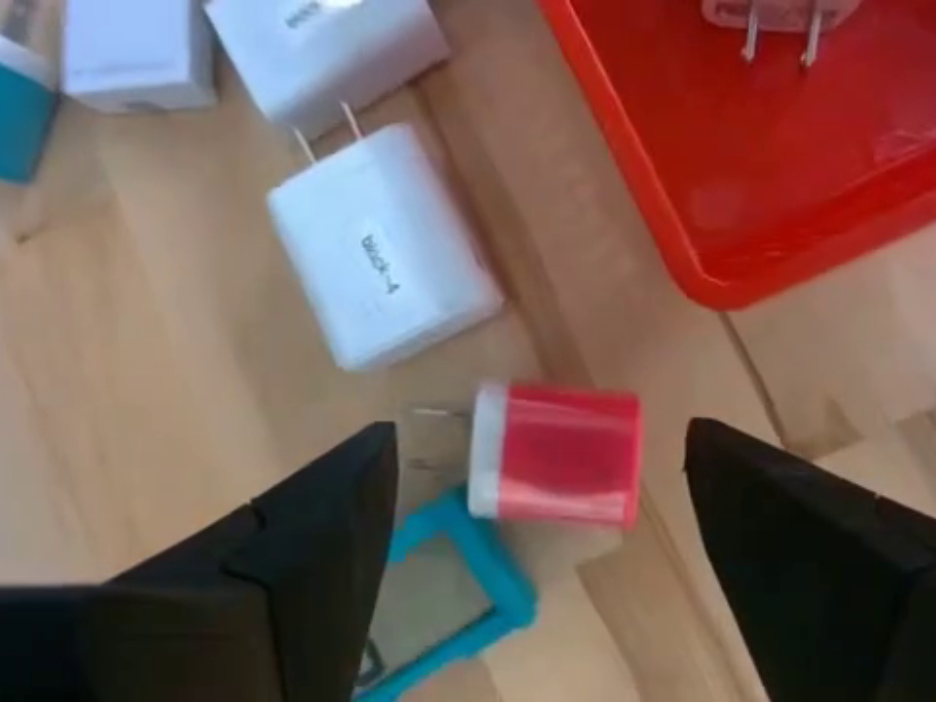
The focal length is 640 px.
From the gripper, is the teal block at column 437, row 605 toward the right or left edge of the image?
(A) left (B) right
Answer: A
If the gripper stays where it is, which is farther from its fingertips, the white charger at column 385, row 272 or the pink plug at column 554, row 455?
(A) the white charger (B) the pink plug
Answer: A
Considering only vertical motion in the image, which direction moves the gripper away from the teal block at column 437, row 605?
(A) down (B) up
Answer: B
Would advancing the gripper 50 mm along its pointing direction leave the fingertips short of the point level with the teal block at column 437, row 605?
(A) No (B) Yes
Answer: A
